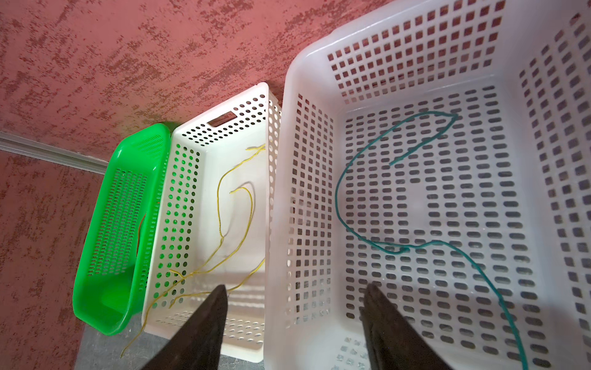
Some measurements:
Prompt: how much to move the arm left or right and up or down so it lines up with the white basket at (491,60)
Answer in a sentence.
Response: Getting the TCP in line with the white basket at (491,60) takes 0.213 m to the right and 0.096 m up.

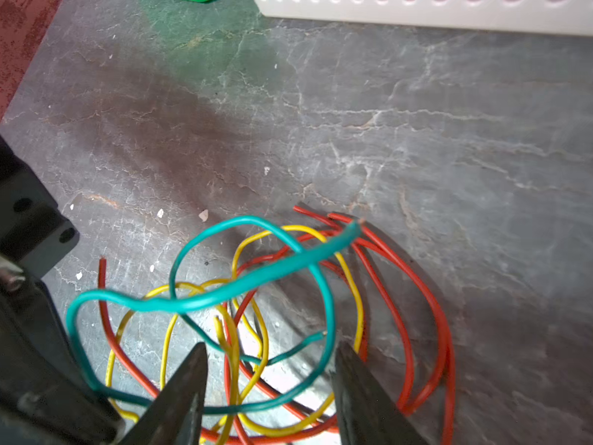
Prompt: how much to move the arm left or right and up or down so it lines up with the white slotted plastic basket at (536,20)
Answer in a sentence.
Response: Getting the TCP in line with the white slotted plastic basket takes 0.125 m to the right and 0.113 m up.

